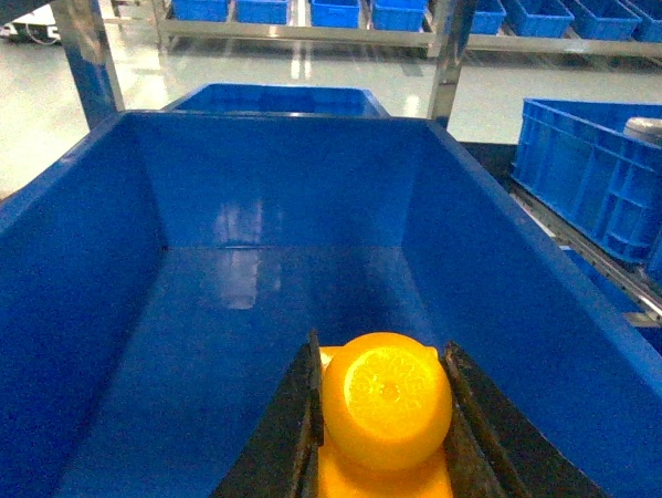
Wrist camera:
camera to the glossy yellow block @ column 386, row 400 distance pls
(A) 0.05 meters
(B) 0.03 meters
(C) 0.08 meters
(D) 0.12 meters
C
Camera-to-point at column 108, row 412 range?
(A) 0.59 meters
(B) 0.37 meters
B
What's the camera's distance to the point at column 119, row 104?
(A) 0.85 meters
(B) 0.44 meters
A
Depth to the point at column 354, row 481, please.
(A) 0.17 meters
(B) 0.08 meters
B
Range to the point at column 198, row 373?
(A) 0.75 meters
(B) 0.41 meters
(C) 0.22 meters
B
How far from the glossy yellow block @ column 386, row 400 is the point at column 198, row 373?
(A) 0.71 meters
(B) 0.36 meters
B
